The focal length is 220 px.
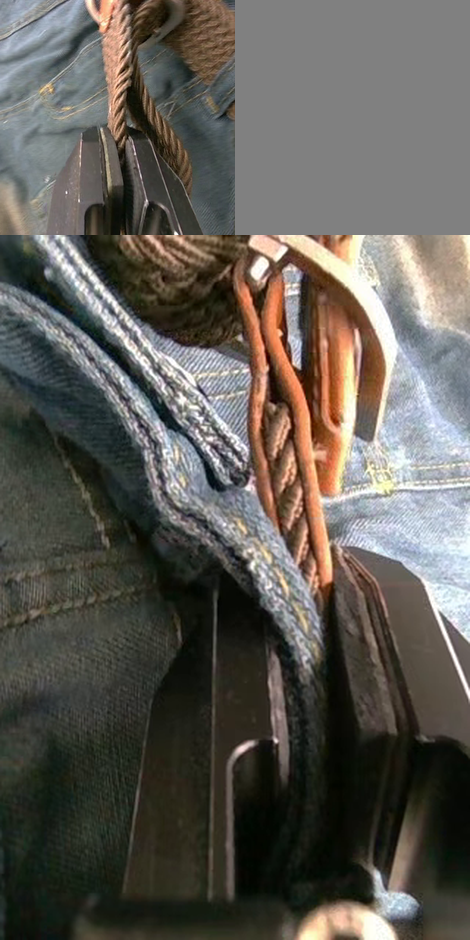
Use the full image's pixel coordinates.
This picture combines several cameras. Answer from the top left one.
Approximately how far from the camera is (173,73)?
0.152 meters

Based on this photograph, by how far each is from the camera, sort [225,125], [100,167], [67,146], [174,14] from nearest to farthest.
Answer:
1. [100,167]
2. [174,14]
3. [225,125]
4. [67,146]

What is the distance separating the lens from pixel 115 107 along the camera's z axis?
8.5 centimetres

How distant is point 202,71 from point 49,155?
5.50 inches

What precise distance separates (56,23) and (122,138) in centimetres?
14.5

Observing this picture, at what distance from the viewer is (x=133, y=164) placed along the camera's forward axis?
6.9 centimetres

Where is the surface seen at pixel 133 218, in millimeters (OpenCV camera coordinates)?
(5, 30, 66)

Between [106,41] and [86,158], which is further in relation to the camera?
[106,41]

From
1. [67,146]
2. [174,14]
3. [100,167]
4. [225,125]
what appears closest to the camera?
[100,167]

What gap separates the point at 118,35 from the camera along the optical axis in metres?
0.090

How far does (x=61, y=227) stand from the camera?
0.055 meters

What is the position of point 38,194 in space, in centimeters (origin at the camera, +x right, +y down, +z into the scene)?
(-7.4, 7.1, 20.2)

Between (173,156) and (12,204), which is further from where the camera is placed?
(12,204)

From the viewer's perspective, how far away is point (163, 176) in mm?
66

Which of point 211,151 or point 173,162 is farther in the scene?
point 211,151

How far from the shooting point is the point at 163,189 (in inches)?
2.46

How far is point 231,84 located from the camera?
11.4 cm

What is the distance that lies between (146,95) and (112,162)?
0.032 m

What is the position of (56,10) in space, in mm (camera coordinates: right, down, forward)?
(-51, -90, 186)

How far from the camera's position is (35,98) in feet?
0.655

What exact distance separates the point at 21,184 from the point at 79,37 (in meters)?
0.147

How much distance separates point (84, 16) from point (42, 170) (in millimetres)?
136
